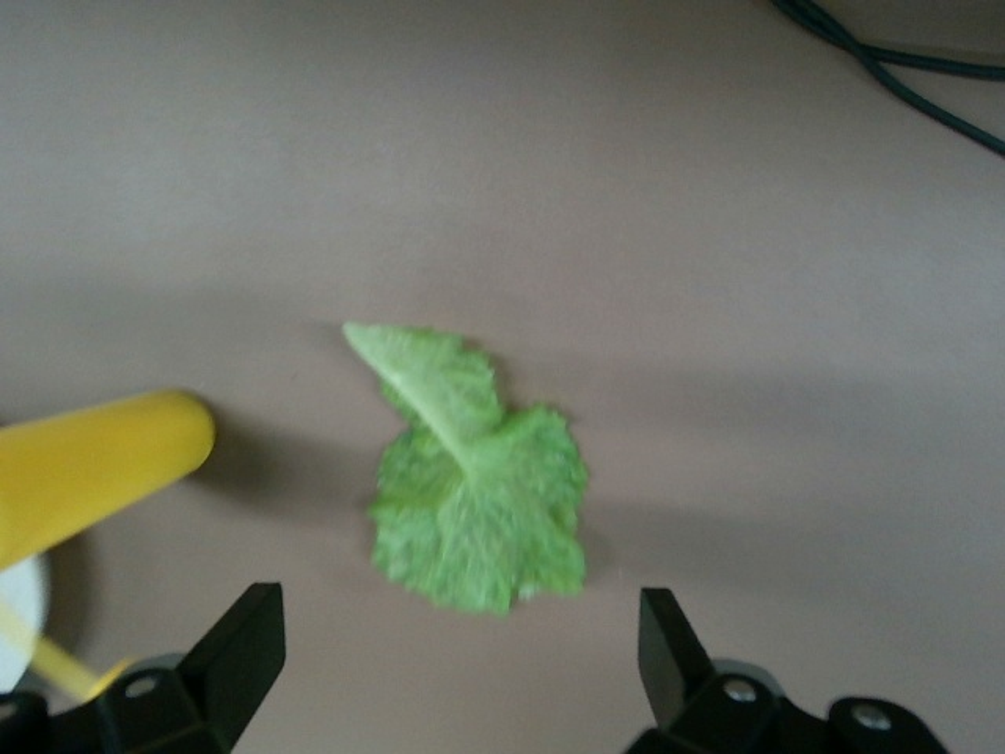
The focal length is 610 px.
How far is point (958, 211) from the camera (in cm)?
29.0
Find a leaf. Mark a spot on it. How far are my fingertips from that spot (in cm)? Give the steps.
Where the fingertips would meet: at (466, 601), depth ≈ 16.4 cm
Leaf: at (479, 483), depth ≈ 30.0 cm
Ahead = object depth - fingertip depth = 30.0 - 16.4 = 13.6 cm
Right of the fingertips ≈ -0.2 cm
Down from the fingertips ≈ -0.9 cm
Distance = √(ahead² + right² + down²) = √(13.6² + (-0.2)² + (-0.9)²) = 13.6 cm
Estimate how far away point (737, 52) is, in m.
0.285
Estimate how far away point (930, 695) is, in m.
0.328
